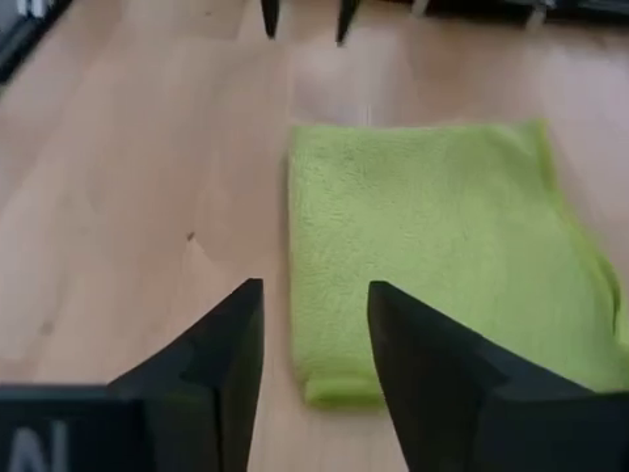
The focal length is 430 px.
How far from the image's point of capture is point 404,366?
3.27 inches

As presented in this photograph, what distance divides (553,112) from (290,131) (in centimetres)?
20.4

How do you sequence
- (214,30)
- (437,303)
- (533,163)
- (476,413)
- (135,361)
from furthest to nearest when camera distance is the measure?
(214,30)
(533,163)
(437,303)
(135,361)
(476,413)

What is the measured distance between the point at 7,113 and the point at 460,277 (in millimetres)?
293

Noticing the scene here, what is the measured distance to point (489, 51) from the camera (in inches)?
14.98

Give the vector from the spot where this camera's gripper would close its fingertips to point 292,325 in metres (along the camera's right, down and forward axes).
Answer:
(-0.011, 0.023, 0.090)

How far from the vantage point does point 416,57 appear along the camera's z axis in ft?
1.181

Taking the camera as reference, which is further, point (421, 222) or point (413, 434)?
point (421, 222)

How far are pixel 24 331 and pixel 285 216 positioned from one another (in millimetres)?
138

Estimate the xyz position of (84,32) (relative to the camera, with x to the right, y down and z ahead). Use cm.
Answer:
(-18.4, -16.3, 32.4)

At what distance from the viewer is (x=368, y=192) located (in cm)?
25.8

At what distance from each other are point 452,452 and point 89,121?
278 mm

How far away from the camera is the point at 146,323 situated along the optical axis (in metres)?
0.189

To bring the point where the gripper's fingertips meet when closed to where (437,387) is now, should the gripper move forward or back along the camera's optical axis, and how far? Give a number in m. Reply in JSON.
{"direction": "back", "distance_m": 0.038}

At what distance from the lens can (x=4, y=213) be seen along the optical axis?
212mm

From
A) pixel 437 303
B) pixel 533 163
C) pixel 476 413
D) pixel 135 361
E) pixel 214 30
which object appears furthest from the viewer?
pixel 214 30

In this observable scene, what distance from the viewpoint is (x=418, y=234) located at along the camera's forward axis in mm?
244

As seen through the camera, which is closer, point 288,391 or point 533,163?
point 288,391

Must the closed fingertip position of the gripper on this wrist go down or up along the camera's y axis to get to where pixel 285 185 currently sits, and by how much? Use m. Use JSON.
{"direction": "up", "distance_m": 0.049}

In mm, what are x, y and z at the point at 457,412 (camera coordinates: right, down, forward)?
(21, 26, 66)

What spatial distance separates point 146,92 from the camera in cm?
28.8

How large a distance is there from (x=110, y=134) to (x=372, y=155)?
167mm

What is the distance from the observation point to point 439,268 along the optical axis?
0.761ft

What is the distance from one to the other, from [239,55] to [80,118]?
0.130 metres

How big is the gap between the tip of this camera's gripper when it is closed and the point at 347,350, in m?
0.093

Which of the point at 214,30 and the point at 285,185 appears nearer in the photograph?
the point at 285,185

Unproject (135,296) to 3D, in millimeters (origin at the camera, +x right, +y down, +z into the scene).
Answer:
(-85, 29, 196)
